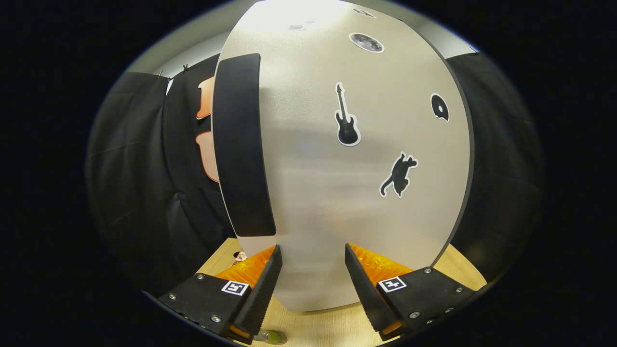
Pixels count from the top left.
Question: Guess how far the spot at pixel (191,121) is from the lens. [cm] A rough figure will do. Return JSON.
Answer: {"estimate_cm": 47}

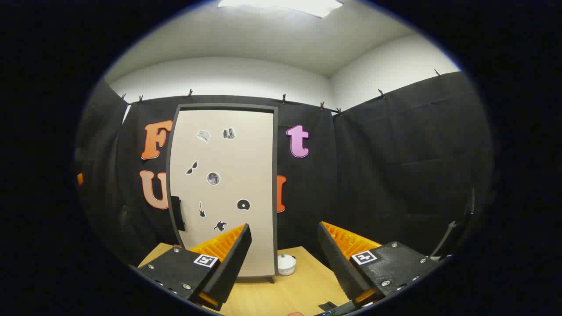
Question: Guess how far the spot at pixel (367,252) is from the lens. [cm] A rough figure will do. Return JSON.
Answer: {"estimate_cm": 7}

